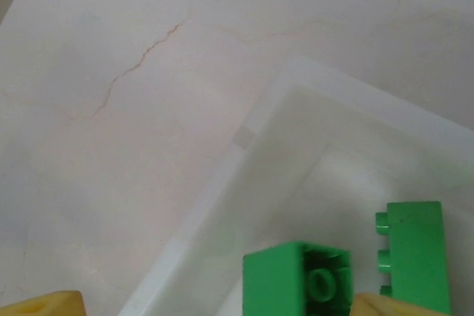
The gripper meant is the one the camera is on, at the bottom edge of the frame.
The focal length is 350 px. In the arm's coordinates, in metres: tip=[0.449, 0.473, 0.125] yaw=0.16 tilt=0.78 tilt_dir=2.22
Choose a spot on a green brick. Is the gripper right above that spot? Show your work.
Green brick: at (298, 282)
Going straight down, the gripper lands at: (282, 289)
Offset right in the picture ≈ 0.008 m
Offset up in the picture ≈ 0.004 m
Picture right, in the arm's axes = (cos(yaw), sin(yaw)) = (cos(0.16), sin(0.16)) = (0.987, 0.159)
Picture up, in the arm's axes = (-sin(yaw), cos(yaw)) = (-0.159, 0.987)
Move = offset right * picture right + offset up * picture up = 0.008 * (0.987, 0.159) + 0.004 * (-0.159, 0.987) = (0.007, 0.005) m
Target = tip + move = (0.449, 0.473) + (0.007, 0.005) = (0.456, 0.478) m
Distance to move = sqrt(0.007^2 + 0.005^2) = 0.009 m
Lined up (within 0.02 m)? 0.009 < 0.02, so yes
